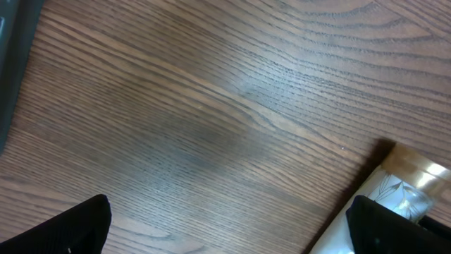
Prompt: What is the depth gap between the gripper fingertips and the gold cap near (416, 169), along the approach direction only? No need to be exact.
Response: Still 9 centimetres.

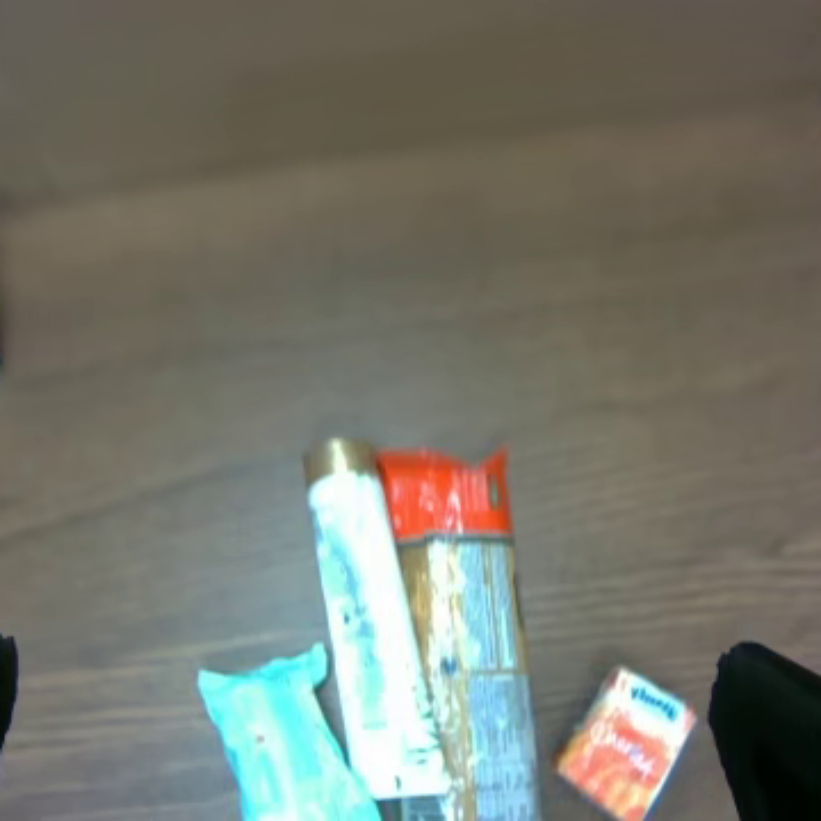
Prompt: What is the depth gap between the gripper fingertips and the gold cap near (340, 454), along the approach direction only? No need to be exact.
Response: Still 35 centimetres.

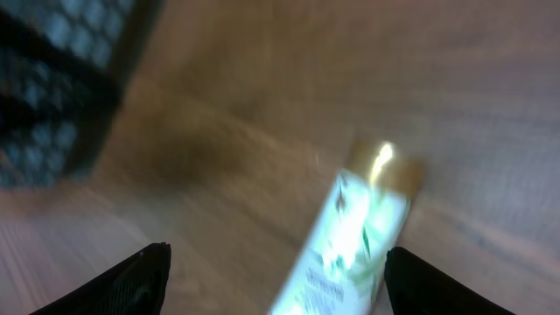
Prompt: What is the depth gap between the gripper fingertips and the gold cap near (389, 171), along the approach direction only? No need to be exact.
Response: Still 12 centimetres.

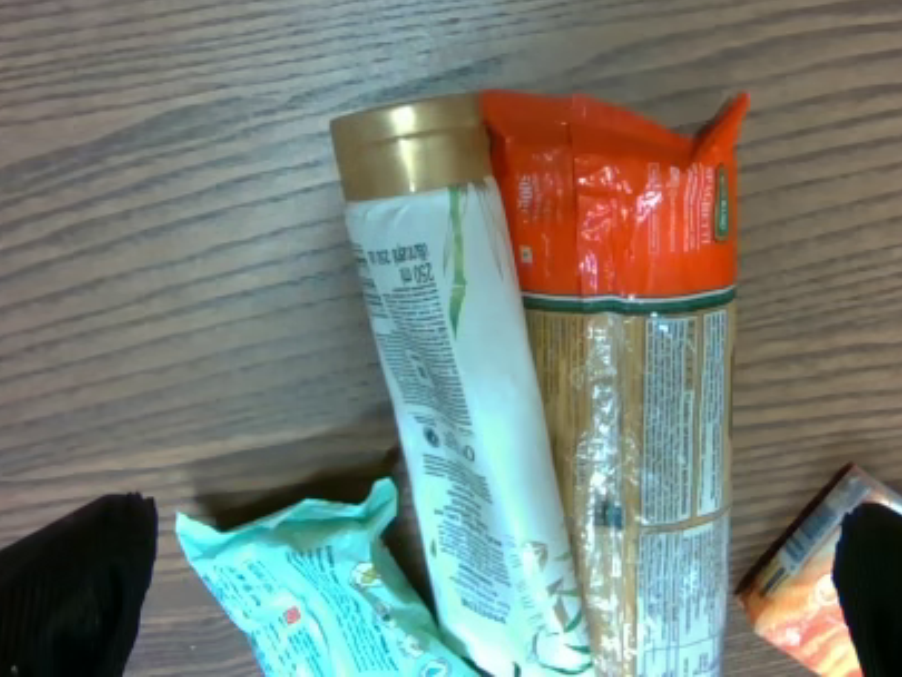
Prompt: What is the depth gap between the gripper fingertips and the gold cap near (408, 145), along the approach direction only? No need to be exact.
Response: Still 13 centimetres.

